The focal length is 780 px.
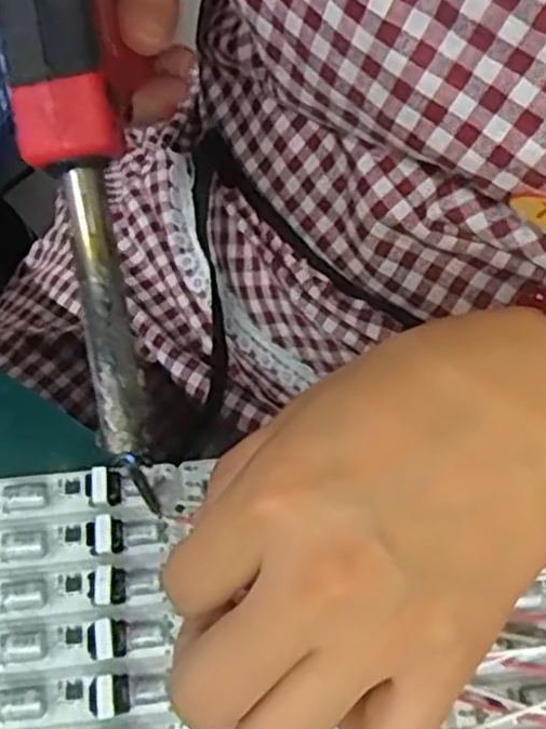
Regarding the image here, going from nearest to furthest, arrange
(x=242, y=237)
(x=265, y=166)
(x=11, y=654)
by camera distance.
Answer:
1. (x=11, y=654)
2. (x=265, y=166)
3. (x=242, y=237)

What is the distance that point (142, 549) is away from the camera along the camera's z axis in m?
0.255

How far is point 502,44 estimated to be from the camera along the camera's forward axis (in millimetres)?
178

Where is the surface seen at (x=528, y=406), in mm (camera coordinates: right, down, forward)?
(63, 10, 196)

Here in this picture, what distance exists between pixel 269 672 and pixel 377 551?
4.0cm

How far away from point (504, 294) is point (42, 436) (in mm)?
169

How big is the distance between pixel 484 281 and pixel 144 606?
15.9cm

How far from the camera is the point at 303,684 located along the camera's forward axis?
192 millimetres

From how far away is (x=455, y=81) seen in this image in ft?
0.627

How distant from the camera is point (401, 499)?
0.610ft

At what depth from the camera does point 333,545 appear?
184 mm

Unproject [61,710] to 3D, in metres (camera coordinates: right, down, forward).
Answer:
(-0.063, 0.101, 0.238)

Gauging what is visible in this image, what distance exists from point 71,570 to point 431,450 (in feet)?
0.415

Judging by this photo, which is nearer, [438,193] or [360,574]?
[360,574]

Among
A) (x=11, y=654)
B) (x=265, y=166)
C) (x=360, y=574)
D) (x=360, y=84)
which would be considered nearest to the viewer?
(x=360, y=574)

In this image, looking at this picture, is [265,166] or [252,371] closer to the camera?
[265,166]

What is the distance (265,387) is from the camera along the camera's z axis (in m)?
0.384

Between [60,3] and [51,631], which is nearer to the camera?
[60,3]

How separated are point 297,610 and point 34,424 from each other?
126mm

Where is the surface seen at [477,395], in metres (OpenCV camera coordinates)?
(0.050, 0.007, 0.196)

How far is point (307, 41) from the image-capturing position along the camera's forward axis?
0.682ft

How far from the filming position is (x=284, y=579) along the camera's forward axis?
0.608ft

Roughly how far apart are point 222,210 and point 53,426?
14.4 cm
